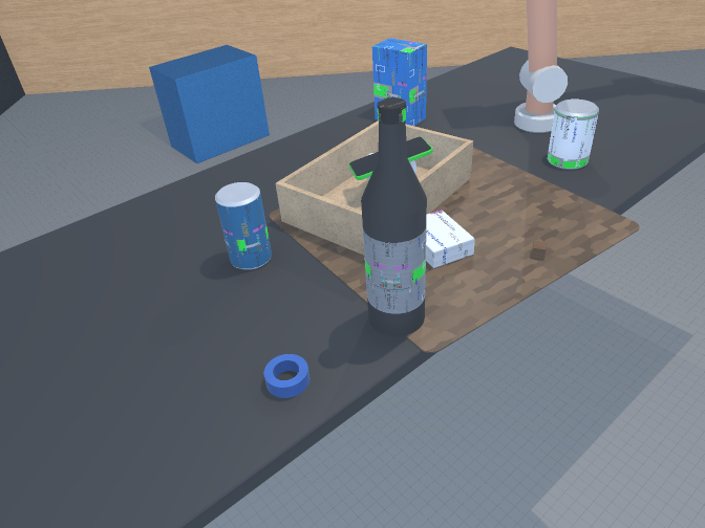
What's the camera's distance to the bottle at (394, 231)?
25.2 inches.

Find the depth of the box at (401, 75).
46.9 inches.

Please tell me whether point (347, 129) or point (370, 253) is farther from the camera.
Point (347, 129).

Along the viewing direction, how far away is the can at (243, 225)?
32.5 inches.

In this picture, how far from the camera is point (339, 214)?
34.4 inches.

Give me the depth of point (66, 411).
26.8 inches.

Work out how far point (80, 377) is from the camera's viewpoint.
28.5 inches.

